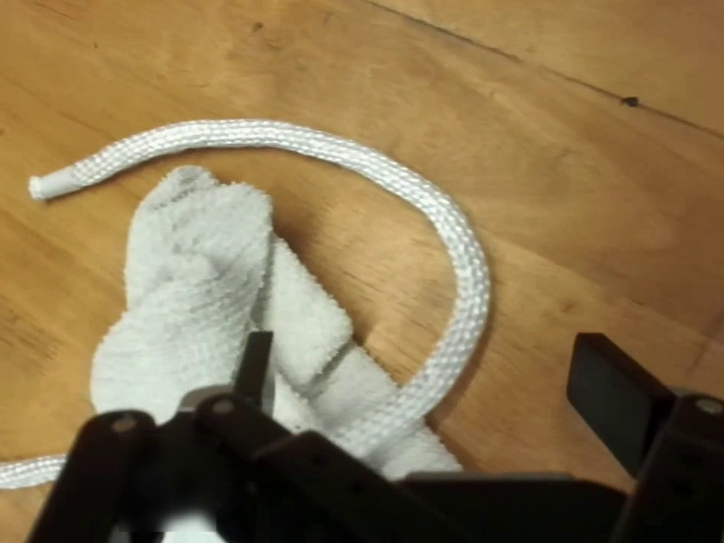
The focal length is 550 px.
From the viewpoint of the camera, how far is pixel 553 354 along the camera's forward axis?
0.24m

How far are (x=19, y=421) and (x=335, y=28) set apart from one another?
0.27 meters

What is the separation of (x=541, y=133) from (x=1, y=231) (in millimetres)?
296

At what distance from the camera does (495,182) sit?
251 millimetres

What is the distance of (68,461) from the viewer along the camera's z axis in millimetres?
93

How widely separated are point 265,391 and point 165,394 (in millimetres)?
111

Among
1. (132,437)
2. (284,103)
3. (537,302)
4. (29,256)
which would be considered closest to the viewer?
(132,437)

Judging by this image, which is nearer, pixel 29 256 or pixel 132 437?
pixel 132 437

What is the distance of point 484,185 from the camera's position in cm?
25.2

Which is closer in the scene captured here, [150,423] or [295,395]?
[150,423]

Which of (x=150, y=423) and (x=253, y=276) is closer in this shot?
(x=150, y=423)

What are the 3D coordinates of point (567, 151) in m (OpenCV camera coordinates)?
(0.088, -0.051, 0.246)

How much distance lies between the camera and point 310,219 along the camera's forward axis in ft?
0.88

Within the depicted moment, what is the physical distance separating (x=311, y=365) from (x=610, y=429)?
0.403 feet

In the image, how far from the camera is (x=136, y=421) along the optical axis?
0.341 ft

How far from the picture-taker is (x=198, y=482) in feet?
0.36

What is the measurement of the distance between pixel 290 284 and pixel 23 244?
0.595 feet

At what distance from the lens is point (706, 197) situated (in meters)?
0.23

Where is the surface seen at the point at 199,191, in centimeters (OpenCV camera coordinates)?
(-7.2, -3.5, 23.9)

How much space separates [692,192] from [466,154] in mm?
91

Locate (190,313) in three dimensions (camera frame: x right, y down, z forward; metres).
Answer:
(-0.068, 0.017, 0.215)

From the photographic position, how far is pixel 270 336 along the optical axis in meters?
0.15

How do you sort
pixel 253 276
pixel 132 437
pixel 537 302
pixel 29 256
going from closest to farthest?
pixel 132 437 → pixel 253 276 → pixel 537 302 → pixel 29 256
